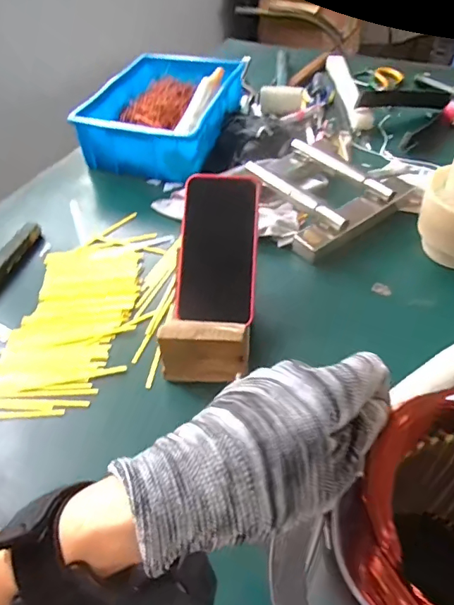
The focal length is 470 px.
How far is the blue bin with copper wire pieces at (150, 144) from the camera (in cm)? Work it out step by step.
Opposite edges: (71, 112), (233, 112)
True size ~ 28.0 cm
Size in the image = 233 - 71 = 162 px
Depth = focal length * true size / size in the image = 470 * 28.0 / 162 = 81.2 cm
